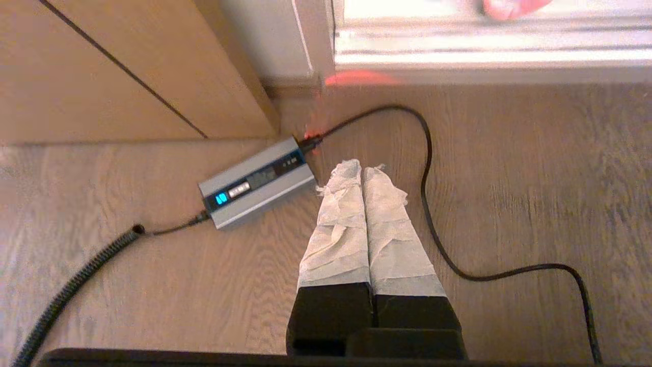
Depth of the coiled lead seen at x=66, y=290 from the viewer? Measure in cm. approximately 67.6cm
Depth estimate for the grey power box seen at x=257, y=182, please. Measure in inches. approximately 25.8in
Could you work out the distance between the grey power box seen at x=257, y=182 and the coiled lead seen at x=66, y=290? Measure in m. approximately 0.455m
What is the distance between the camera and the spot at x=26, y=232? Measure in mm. approximately 743mm
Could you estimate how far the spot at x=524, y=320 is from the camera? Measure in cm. approximately 60.2cm
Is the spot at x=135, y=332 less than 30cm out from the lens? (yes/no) no
